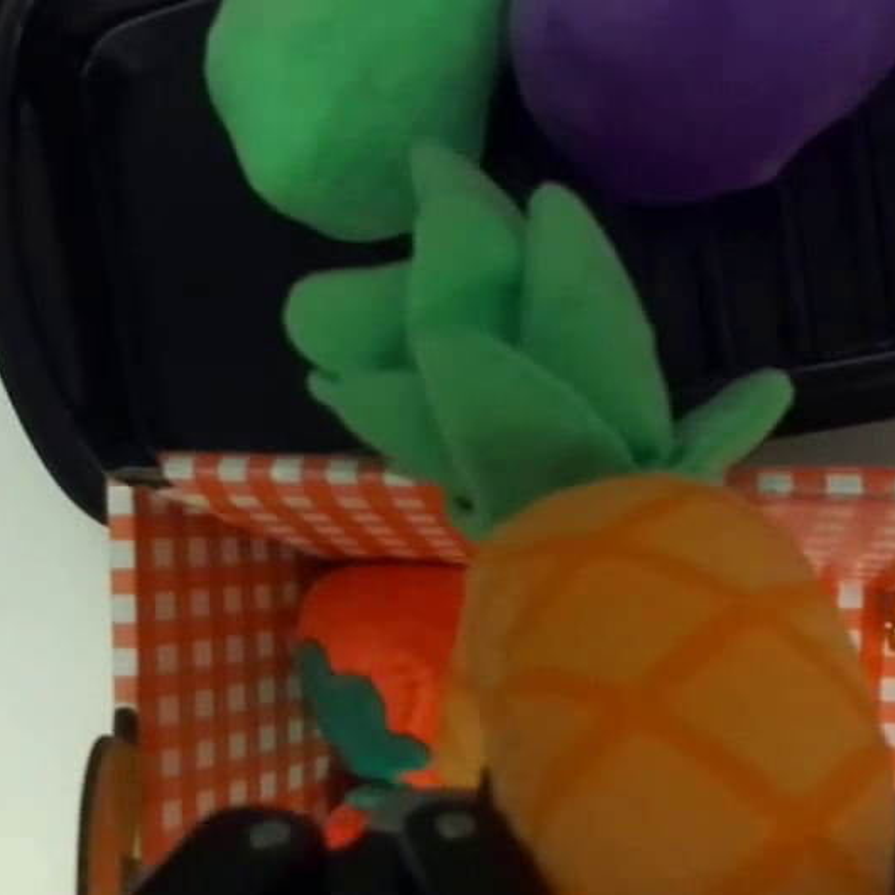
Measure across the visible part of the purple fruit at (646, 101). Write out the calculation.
Real size ~ 6.8 cm
Edges: (526, 101), (858, 101)
Size in pixels = 858 - 526 = 332 px
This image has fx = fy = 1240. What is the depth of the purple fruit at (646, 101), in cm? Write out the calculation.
Depth = focal length * real size / size in pixels = 1240 * 6.8 / 332 = 25.4 cm
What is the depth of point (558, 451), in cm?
17.7
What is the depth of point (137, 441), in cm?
33.7
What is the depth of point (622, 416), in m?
0.183
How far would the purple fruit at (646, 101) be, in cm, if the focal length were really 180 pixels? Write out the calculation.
Depth = focal length * real size / size in pixels = 180 * 6.8 / 332 = 3.7 cm
